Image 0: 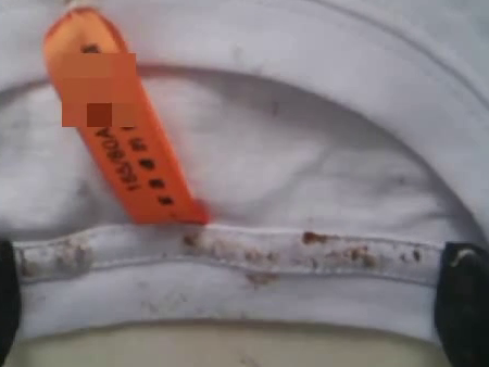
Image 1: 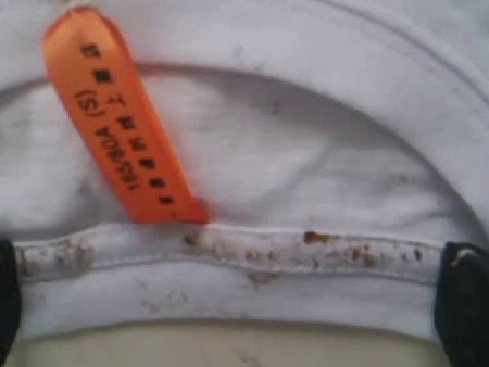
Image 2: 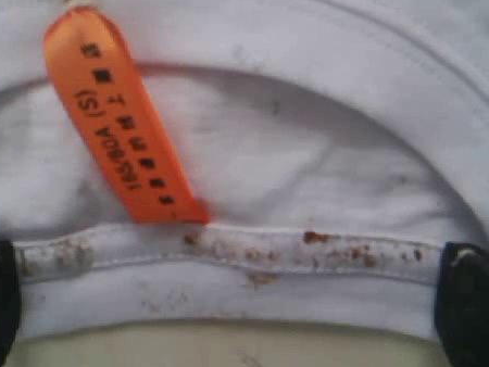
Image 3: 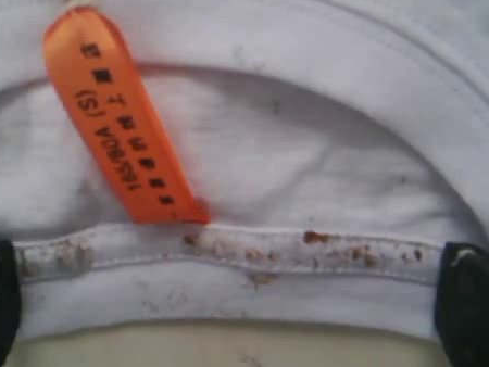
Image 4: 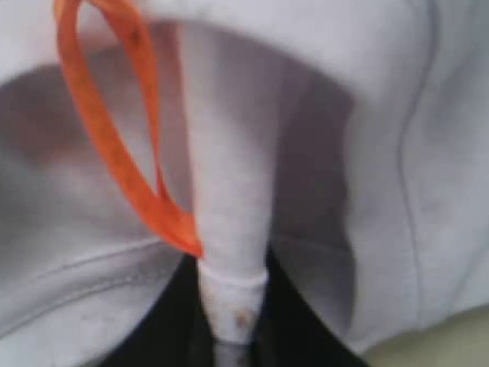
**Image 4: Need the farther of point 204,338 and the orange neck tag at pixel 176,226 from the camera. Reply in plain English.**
Comparing how far point 204,338 and the orange neck tag at pixel 176,226 are from the camera, the farther is the orange neck tag at pixel 176,226.

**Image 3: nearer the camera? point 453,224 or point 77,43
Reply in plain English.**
Out of point 453,224 and point 77,43, closest to the camera is point 77,43.

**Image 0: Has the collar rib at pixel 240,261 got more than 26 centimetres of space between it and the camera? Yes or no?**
no

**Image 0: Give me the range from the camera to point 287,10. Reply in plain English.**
The distance between the camera and point 287,10 comes out to 9.9 centimetres.

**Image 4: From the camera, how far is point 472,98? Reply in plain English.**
The distance from the camera to point 472,98 is 12.8 centimetres.

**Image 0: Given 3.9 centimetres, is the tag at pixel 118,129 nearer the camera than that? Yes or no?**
no

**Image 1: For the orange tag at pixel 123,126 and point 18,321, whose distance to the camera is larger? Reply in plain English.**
Out of the orange tag at pixel 123,126 and point 18,321, the one further from the camera is point 18,321.

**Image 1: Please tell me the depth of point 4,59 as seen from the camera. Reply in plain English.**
The camera is separated from point 4,59 by 9.8 centimetres.

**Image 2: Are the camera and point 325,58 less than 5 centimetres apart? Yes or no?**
no

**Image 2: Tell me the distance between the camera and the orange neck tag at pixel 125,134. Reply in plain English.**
The camera depth at the orange neck tag at pixel 125,134 is 9.3 centimetres.

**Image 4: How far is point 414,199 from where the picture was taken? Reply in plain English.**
In camera coordinates, point 414,199 has a depth of 13.4 centimetres.

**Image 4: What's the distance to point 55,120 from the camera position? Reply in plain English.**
The distance from the camera to point 55,120 is 12.1 centimetres.

